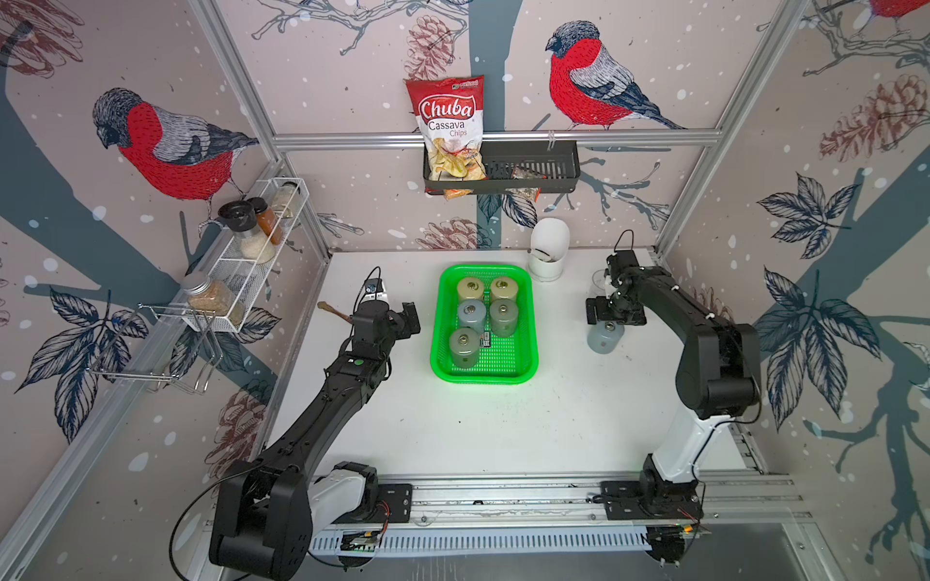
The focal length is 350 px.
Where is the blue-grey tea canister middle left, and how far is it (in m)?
(471, 313), 0.951 m
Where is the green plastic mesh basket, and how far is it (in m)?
(444, 321), 0.934 m
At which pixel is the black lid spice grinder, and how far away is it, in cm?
(253, 243), 74.7 cm
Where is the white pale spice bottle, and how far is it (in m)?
(285, 196), 0.873 m
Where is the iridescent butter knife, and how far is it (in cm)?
(320, 304), 108.2 cm
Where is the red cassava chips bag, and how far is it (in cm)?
(454, 136), 85.4 cm
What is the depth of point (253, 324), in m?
0.893
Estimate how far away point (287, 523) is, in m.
0.390
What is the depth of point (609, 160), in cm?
104.5
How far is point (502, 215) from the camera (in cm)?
118.5
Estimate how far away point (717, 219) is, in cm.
98.4
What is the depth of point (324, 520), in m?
0.525
